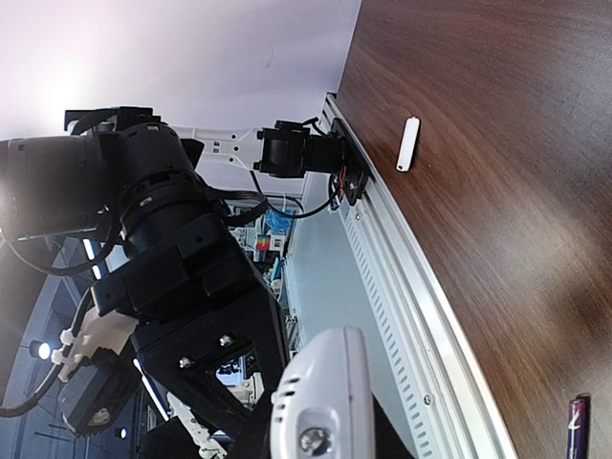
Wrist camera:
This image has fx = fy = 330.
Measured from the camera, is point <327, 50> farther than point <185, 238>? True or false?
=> true
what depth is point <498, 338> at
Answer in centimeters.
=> Measured from the camera, point <498, 338> is 20.4 cm away.
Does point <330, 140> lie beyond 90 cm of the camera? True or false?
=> false
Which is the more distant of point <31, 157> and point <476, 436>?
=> Of point <31, 157> and point <476, 436>, the one farther from the camera is point <476, 436>.
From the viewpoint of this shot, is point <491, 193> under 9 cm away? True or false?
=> false
